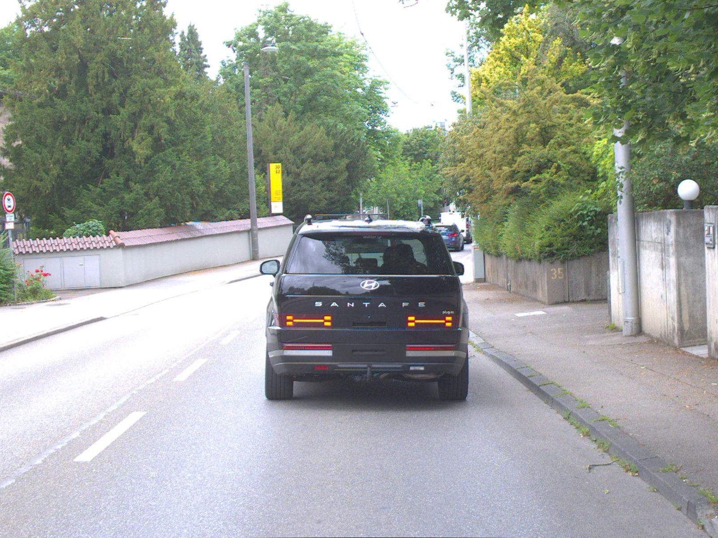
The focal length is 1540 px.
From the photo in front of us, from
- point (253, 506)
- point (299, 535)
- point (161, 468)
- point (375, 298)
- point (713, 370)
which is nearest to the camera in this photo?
point (299, 535)

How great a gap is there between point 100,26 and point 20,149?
5.71 m

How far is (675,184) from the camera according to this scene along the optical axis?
18360mm

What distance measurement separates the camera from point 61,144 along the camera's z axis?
5922 cm

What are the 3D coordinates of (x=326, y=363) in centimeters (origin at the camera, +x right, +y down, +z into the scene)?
(-28, 81, 1321)

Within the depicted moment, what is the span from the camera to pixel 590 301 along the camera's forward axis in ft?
93.9

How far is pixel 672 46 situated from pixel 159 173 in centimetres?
5231

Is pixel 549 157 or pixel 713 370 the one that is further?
pixel 549 157

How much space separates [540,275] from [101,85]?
3193cm

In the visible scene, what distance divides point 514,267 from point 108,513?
30094 mm

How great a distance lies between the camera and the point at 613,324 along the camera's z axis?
2500 centimetres

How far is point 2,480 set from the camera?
10.2 meters

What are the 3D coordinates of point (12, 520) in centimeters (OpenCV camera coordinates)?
(-193, 140, 861)

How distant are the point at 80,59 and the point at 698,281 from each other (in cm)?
4416

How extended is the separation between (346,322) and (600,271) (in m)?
16.1

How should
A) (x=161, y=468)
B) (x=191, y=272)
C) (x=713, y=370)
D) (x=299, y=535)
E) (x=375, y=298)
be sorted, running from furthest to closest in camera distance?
(x=191, y=272) → (x=713, y=370) → (x=375, y=298) → (x=161, y=468) → (x=299, y=535)

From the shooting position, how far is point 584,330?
2466 centimetres

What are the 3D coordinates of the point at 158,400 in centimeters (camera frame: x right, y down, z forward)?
(-200, 131, 1538)

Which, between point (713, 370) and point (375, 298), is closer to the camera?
point (375, 298)

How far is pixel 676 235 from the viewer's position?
1827 cm

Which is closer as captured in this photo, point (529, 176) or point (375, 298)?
point (375, 298)

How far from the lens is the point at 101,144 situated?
5909 centimetres

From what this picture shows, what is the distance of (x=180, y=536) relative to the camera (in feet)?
27.1
